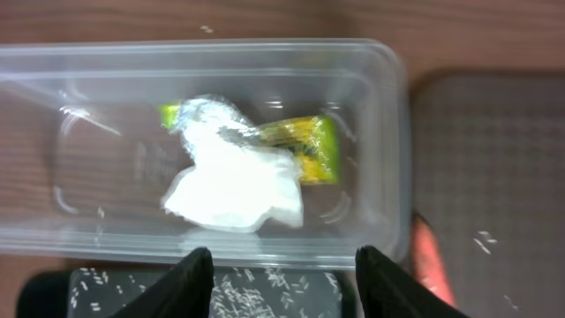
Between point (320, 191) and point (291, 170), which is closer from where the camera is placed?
point (291, 170)

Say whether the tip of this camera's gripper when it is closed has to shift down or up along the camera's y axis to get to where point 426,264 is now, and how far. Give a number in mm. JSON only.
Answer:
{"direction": "down", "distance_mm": 51}

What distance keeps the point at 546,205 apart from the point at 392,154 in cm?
17.7

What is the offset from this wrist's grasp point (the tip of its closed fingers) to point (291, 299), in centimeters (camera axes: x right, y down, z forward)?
(0.7, 8.8, 15.4)

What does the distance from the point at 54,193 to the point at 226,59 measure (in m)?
0.229

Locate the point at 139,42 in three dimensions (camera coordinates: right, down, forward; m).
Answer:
(-0.150, -0.120, 0.294)

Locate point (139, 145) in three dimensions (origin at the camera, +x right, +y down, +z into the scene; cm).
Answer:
(-14.1, -1.4, 27.8)

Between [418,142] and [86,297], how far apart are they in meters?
0.337

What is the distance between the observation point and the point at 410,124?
25.8 centimetres

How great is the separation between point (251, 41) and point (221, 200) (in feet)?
0.512

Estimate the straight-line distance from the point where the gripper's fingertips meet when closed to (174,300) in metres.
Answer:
0.039

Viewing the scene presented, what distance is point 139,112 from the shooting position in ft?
0.924

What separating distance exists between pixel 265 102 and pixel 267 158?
58 mm

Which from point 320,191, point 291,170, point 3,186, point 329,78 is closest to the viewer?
point 329,78

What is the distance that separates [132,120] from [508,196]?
13.91 inches

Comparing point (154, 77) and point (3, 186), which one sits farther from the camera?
point (3, 186)

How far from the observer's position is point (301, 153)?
0.246 metres

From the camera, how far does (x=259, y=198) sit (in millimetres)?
236

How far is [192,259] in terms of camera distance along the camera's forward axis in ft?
0.265

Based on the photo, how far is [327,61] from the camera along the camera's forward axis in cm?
19.2

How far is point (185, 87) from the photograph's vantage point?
236mm

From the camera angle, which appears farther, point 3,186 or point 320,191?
point 3,186

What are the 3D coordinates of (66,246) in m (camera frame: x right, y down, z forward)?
(-0.205, 0.082, 0.267)

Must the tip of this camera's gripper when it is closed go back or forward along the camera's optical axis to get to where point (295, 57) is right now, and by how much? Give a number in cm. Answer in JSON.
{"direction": "forward", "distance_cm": 9.4}

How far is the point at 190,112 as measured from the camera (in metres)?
0.229

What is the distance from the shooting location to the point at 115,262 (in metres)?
0.265

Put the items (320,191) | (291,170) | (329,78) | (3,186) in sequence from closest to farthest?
1. (329,78)
2. (291,170)
3. (320,191)
4. (3,186)
